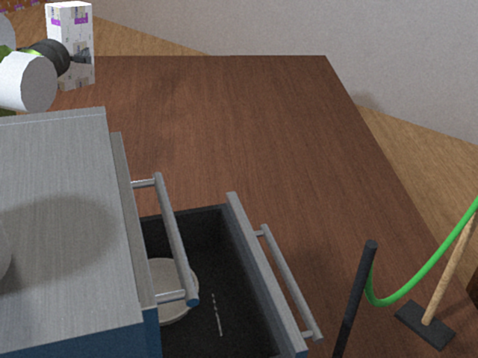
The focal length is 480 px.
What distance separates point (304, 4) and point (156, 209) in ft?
7.748

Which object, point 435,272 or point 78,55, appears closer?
point 78,55

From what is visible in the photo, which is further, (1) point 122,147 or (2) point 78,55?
(2) point 78,55

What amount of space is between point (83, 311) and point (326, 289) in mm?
767

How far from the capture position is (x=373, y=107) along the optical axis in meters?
3.193

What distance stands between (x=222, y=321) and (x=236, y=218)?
0.377 feet

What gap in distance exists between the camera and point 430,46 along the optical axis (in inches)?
109.82

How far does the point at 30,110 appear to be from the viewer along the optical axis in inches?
31.03

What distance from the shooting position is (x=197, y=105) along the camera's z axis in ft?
5.151

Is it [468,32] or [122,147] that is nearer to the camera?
[122,147]

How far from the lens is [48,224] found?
0.357m

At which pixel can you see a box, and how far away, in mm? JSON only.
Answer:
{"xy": [75, 37], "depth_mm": 1025}

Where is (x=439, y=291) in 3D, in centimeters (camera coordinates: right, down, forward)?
(35.9, 20.2, 86.3)

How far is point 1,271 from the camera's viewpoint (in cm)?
31.3

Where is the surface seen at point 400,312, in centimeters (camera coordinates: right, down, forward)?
(31.6, 26.1, 94.4)

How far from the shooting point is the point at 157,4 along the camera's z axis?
3814 mm

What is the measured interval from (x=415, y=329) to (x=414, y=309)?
0.143ft

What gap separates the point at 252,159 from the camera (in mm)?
1349
